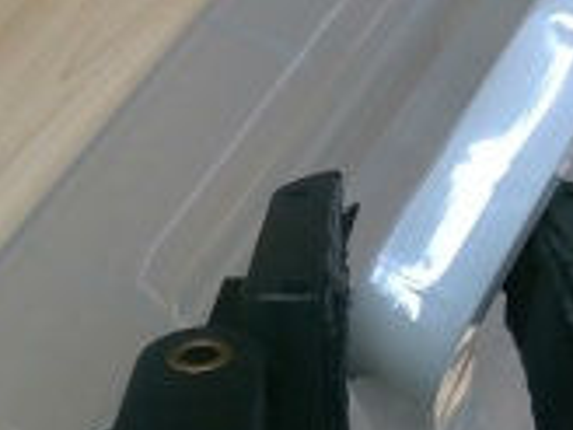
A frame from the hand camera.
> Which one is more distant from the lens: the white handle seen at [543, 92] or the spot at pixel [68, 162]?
the spot at pixel [68, 162]
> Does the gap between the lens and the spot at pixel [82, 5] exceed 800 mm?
no
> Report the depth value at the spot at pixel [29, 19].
~377 mm
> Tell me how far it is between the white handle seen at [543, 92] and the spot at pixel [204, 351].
~56 mm
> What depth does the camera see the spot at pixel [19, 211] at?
~346 mm
